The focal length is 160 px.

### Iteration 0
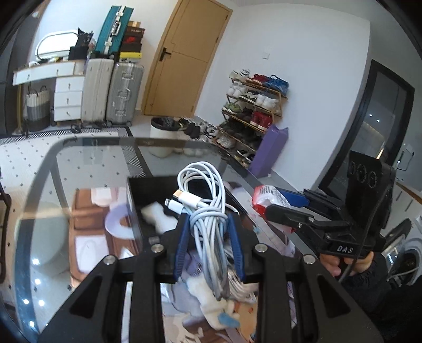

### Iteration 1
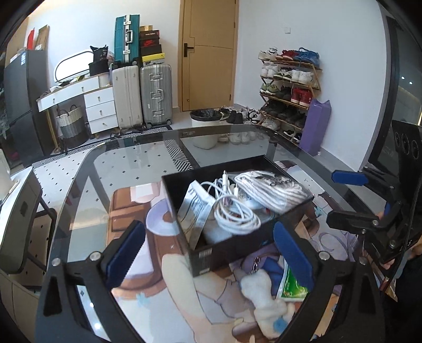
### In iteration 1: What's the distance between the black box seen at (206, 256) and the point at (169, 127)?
180 centimeters


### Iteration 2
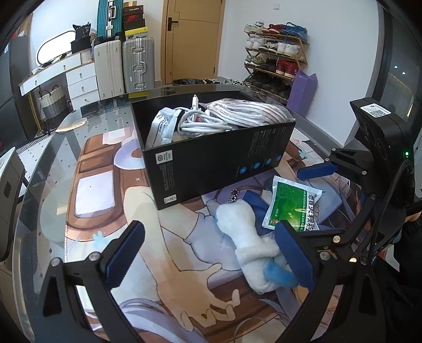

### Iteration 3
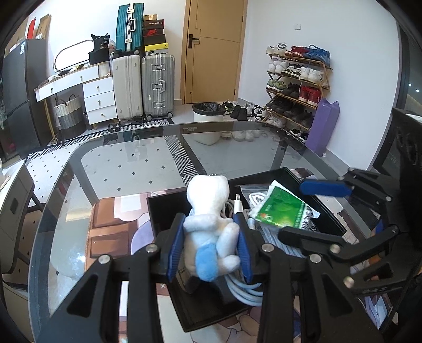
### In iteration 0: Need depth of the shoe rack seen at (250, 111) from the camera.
169 centimeters

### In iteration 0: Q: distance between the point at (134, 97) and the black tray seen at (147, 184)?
169 centimeters

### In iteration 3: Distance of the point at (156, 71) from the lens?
134 centimeters

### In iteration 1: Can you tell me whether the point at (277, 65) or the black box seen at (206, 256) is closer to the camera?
the black box seen at (206, 256)

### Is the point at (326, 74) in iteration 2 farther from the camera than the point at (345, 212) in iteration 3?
yes

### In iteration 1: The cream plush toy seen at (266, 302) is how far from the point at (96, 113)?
197 centimeters

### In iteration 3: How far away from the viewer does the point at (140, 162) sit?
32 centimeters

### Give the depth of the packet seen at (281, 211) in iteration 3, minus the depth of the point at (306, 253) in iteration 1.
7 centimeters

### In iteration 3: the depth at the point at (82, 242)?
16 centimeters

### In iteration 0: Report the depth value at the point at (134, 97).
150 centimeters

